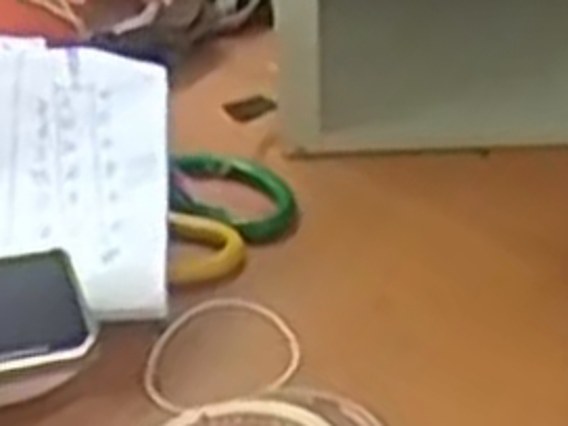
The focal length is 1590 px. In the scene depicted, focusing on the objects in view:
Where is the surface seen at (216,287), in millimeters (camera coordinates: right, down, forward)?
(-31, 34, 743)

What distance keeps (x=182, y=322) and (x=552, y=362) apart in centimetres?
16.9

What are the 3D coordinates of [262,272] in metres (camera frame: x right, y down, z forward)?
(-0.010, 0.028, 0.744)

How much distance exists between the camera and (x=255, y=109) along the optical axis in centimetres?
87.0

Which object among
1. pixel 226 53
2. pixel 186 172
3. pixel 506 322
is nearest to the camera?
pixel 506 322

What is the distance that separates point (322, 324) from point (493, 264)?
0.298ft

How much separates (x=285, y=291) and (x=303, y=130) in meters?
0.137

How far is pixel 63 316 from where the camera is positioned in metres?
0.637

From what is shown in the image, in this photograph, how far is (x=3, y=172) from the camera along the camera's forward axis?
0.712 m

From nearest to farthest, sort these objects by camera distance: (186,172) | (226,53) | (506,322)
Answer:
(506,322) < (186,172) < (226,53)

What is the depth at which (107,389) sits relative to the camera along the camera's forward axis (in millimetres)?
677

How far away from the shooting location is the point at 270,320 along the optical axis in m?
0.718

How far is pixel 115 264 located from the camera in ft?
2.265

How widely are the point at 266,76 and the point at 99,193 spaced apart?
21.7 cm

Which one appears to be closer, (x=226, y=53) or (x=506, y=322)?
(x=506, y=322)

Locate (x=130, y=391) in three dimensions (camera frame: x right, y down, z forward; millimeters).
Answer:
(-64, 74, 675)

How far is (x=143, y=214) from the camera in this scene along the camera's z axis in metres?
0.701

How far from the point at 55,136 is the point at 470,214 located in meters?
0.199

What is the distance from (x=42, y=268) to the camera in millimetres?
647

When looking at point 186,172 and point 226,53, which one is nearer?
point 186,172

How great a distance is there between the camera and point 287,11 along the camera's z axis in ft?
2.729

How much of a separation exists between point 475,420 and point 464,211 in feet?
0.440
